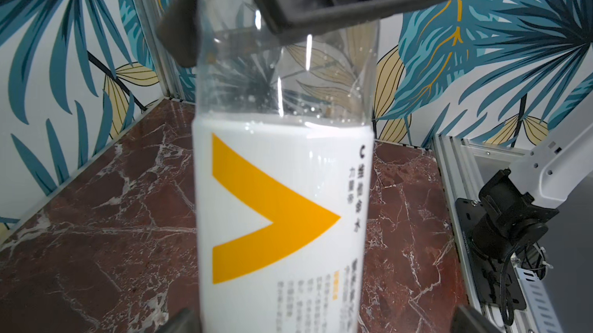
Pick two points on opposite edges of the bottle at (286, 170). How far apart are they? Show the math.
Physical size ~ 5.7 cm
Endpoints: (194, 167), (370, 174)
Apparent size = sqrt((370 - 194)**2 + (174 - 167)**2) = 176 px
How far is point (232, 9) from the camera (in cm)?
6.9
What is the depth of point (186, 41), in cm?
8.9
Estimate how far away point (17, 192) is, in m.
0.43
